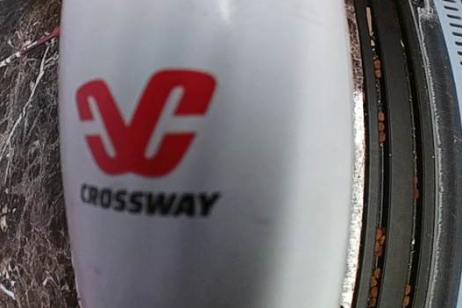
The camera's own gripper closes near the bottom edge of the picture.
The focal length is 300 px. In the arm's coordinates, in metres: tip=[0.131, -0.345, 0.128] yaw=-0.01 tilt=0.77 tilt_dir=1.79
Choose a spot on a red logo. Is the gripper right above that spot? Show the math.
Red logo: pixel (130, 137)
Spot straight below the gripper: (210, 297)
Gap right in the image ≈ 0.001 m
Gap up in the image ≈ 0.037 m
Image right, in the arm's axes = (cos(yaw), sin(yaw)) = (cos(-0.01), sin(-0.01)) = (1.000, -0.010)
Image up, in the arm's axes = (-sin(yaw), cos(yaw)) = (0.010, 1.000)
Move = gap right × image right + gap up × image up = 0.001 × (1.000, -0.010) + 0.037 × (0.010, 1.000) = (0.001, 0.037) m
New position = tip + move = (0.131, -0.345) + (0.001, 0.037) = (0.132, -0.308) m
Length of the move = √(0.001² + 0.037²) = 0.037 m
Lined up (within 0.02 m)? 0.037 ≥ 0.02, so no
